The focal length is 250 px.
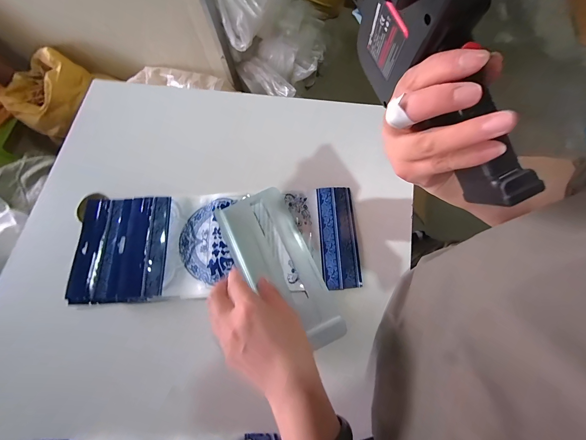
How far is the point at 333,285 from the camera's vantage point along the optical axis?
341 mm

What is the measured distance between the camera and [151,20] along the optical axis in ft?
3.123

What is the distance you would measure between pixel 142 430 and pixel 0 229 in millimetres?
629

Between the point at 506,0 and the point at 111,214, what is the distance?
1.934 m

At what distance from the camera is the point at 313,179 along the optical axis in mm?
391

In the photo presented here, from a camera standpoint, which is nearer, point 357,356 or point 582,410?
point 582,410

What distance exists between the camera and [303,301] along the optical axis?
33.8cm

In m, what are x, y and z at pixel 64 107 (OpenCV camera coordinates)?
(-0.908, -0.447, 0.997)

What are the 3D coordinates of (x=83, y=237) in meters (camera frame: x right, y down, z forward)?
(-0.306, 0.026, 0.366)

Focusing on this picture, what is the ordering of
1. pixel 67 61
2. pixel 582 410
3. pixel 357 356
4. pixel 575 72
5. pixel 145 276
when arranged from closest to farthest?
1. pixel 582 410
2. pixel 357 356
3. pixel 145 276
4. pixel 67 61
5. pixel 575 72

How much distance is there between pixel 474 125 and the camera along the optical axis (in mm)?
154

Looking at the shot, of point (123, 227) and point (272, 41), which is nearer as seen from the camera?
point (123, 227)

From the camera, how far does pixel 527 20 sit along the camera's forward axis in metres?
1.263

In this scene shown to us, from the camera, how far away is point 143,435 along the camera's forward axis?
0.300 meters

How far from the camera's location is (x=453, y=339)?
0.209 meters

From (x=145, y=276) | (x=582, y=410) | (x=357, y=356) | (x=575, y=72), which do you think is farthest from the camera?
(x=575, y=72)

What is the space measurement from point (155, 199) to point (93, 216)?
0.307 feet

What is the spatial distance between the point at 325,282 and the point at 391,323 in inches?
3.72

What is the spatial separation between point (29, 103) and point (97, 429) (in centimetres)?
136.4

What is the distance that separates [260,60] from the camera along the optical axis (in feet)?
3.455

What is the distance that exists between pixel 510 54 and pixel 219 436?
1.823 m

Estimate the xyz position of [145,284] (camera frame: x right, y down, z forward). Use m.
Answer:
(-0.205, 0.089, 0.347)

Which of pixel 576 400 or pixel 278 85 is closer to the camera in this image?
pixel 576 400
